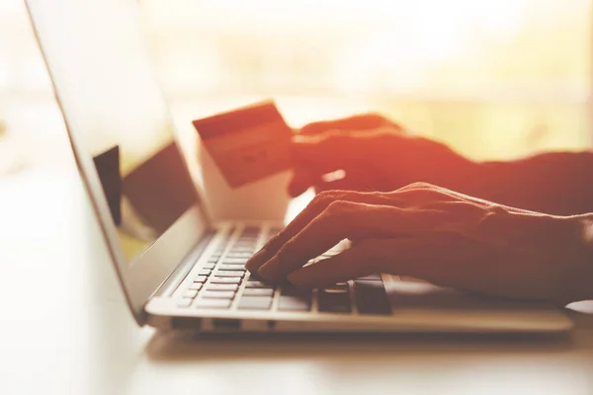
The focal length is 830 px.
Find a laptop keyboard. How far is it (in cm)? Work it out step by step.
Pixel: (271, 297)
Edge pixels: (194, 276), (389, 303)
Size in the image = sqrt((389 - 194)**2 + (303 - 276)**2) = 197 px
Real size ~ 9.8 cm
Distance from the camera = focal length * real size / size in the image = 830 * 9.8 / 197 = 41.3 cm
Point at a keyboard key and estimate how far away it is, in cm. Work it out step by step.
Pixel: (372, 297)
Edge pixels: (354, 281), (390, 313)
Size in the image = sqrt((390 - 354)**2 + (313 - 281)**2) = 48 px
Real size ~ 2.4 cm
Distance from the camera = focal length * real size / size in the image = 830 * 2.4 / 48 = 41.5 cm
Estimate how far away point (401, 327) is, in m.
0.38
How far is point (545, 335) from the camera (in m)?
0.39
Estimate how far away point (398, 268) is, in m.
0.41
